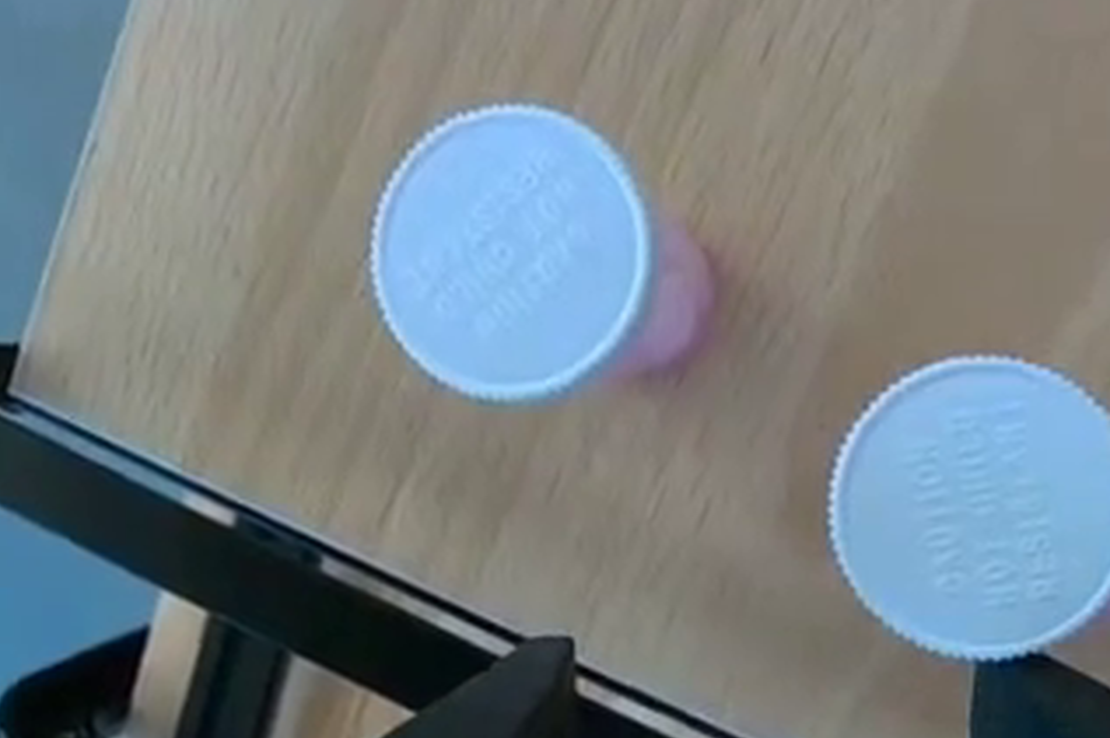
<question>Check whether the width of the white cap at (512, 250) is under 4 cm.</question>
<answer>yep</answer>
<question>what depth is the white cap at (512, 250) at</question>
<answer>The white cap at (512, 250) sits about 10.0 cm away.</answer>
